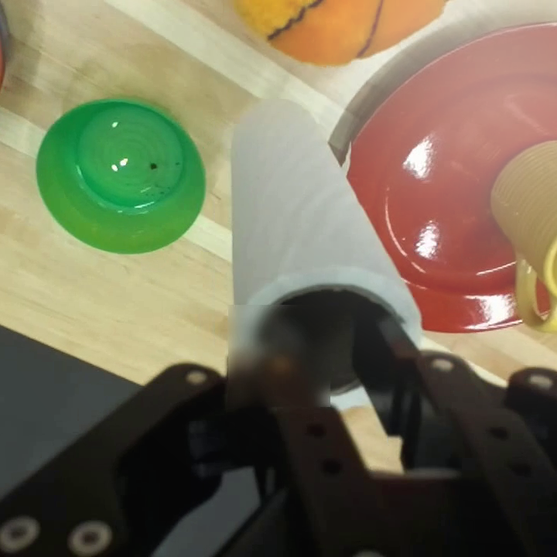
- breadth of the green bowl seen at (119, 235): 118mm
